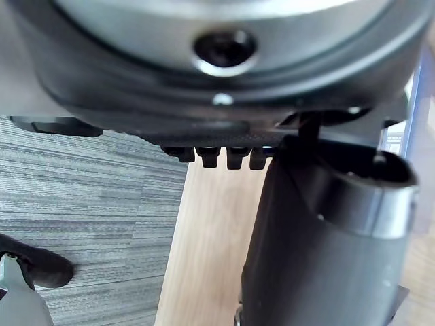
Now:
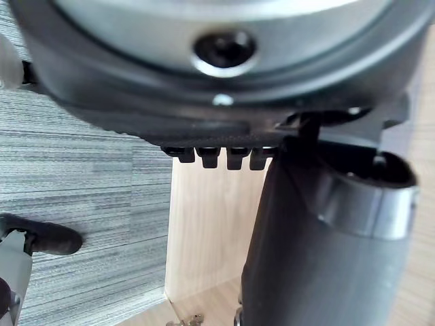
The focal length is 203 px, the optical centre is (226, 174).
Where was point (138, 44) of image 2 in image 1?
moved
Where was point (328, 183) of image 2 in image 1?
on the gripper
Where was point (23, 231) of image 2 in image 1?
[14, 256]
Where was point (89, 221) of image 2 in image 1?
[85, 251]
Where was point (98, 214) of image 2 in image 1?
[96, 244]
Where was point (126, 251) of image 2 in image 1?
[117, 289]
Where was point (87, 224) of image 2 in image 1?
[82, 254]
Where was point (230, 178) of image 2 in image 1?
[238, 217]
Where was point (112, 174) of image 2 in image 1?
[119, 202]
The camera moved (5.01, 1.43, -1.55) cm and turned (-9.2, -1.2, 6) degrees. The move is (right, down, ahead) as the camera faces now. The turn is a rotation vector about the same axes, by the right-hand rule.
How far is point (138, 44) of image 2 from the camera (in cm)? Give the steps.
In image 1: it moved, so can't triangulate
Depth by eye ≈ 4.5 cm
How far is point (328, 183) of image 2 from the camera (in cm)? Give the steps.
In image 1: it moves with the camera, so can't triangulate
Depth by eye ≈ 4.4 cm
